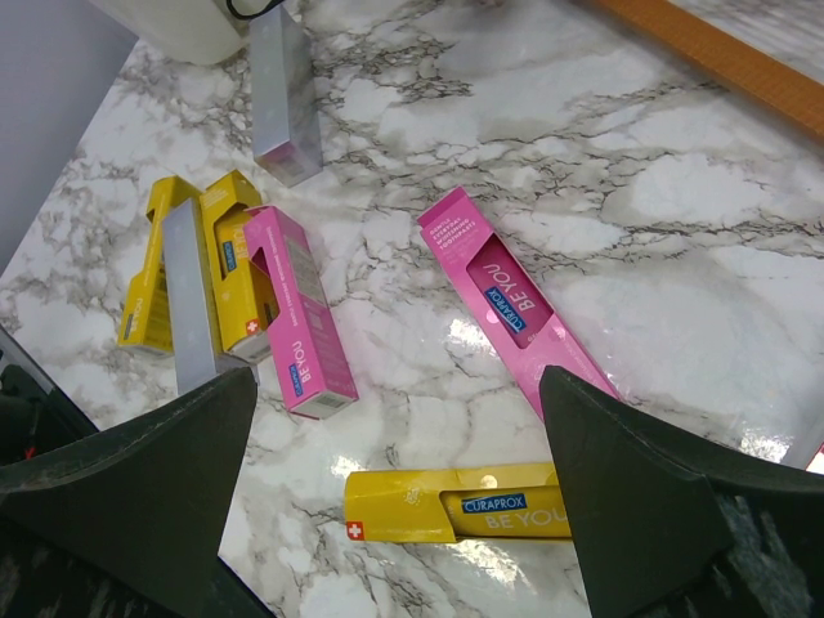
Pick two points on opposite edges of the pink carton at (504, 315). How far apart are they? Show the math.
True size ≈ 3.8 cm
Endpoints: (484, 331), (538, 290)
Size in pixels = √((538 − 484)² + (331 − 290)²) = 68 px
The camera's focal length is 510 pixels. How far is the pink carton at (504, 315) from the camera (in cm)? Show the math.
Depth = focal length × true size / size in pixels = 510 × 3.8 / 68 = 28.5 cm
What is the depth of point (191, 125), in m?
0.541
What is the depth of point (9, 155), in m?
0.633
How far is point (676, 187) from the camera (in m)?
0.282
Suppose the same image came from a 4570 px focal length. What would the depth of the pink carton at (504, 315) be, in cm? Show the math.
Depth = focal length × true size / size in pixels = 4570 × 3.8 / 68 = 255.4 cm
